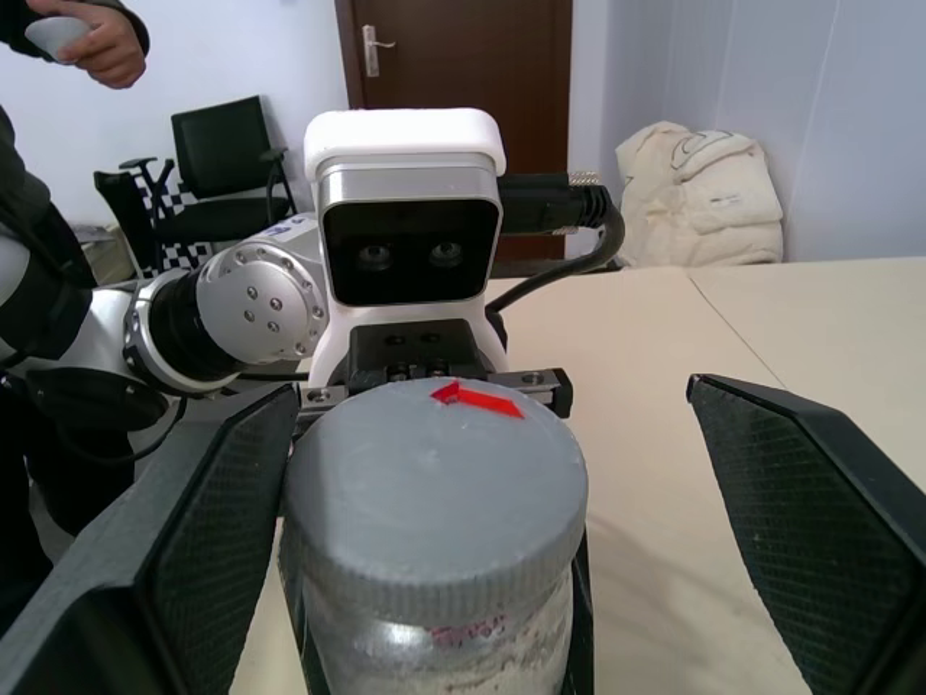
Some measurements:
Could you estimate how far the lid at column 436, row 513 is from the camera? 3.1 inches.
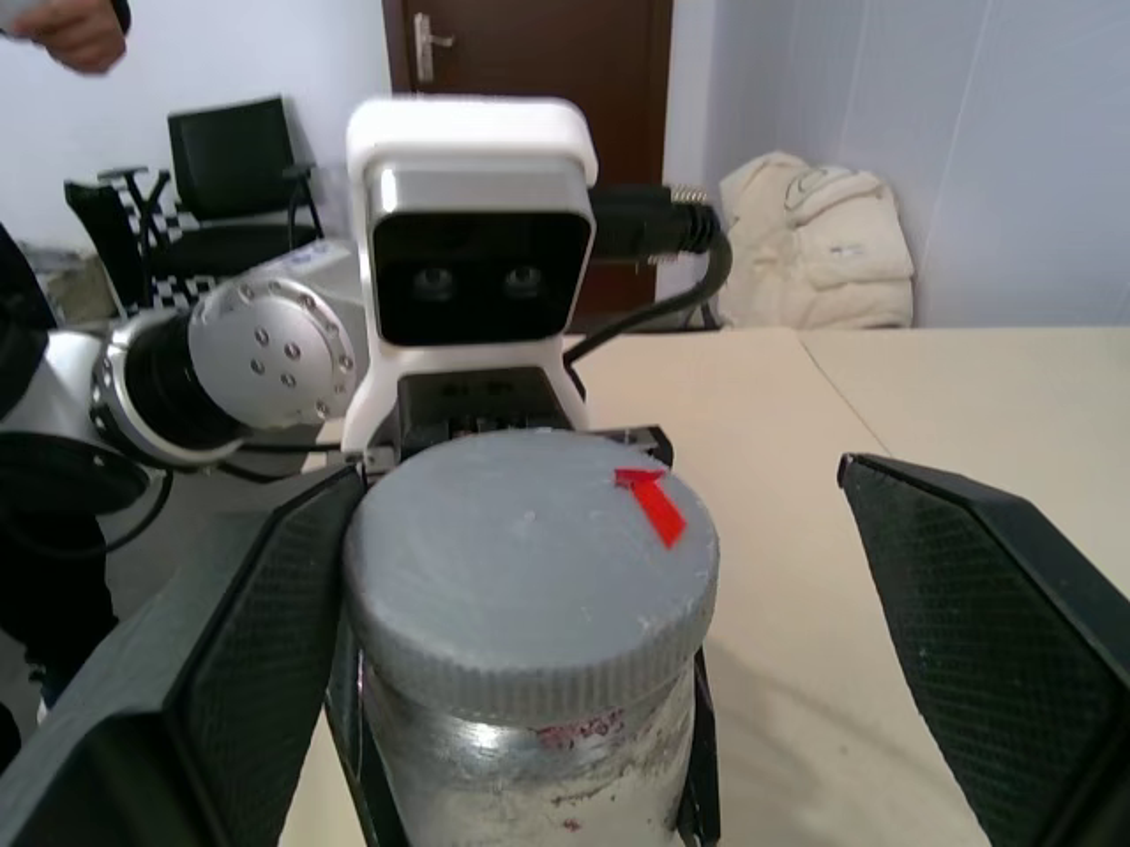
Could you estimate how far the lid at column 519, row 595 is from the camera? 3.1 inches.
